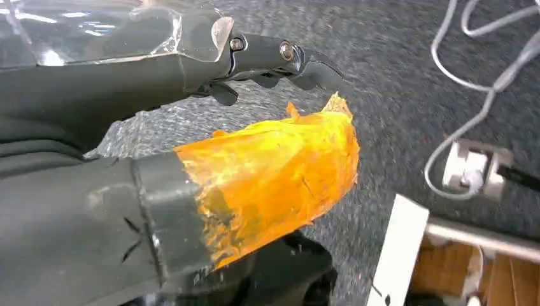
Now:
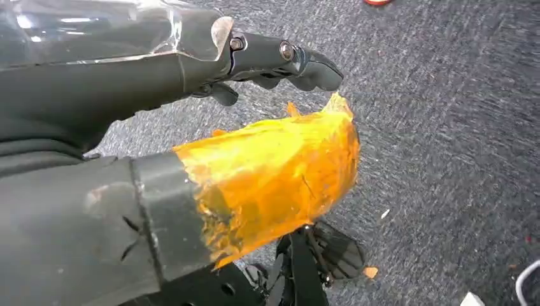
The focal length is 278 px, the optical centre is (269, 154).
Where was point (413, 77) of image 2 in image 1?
[315, 30]
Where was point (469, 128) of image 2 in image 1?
[368, 64]
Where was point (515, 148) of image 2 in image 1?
[403, 73]
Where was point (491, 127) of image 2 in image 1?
[383, 60]
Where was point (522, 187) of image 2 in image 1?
[414, 102]
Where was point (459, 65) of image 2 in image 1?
[348, 13]
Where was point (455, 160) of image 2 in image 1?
[364, 94]
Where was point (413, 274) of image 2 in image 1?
[355, 196]
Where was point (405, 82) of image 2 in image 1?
[310, 36]
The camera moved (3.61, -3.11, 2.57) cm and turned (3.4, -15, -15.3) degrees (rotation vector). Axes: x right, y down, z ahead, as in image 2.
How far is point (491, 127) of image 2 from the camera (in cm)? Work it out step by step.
In image 1: (383, 60)
Lens distortion: small
Corrected for the turn = (383, 60) rotated by (-3.4, 15, 15.3) degrees = (501, 112)
Disparity in y = 112 - 127 = -15 px
Pixels from centre = 112 - 154 = -42 px
Depth = (focal length × move down - pixels from centre × move ahead) / disparity = (278 × (-3.11) - (-42) × 2.57) / (-15) = (-864.58 - (-107.94)) / (-15) = -756.64 / (-15) = 50.4 cm
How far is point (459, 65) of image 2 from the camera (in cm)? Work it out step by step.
In image 1: (348, 13)
Lens distortion: small
Corrected for the turn = (348, 13) rotated by (-3.4, 15, 15.3) degrees = (469, 54)
Disparity in y = 54 - 65 = -11 px
Pixels from centre = 54 - 154 = -100 px
Depth = (focal length × move down - pixels from centre × move ahead) / disparity = (278 × (-3.11) - (-100) × 2.57) / (-11) = (-864.58 - (-257)) / (-11) = -607.58 / (-11) = 55.2 cm
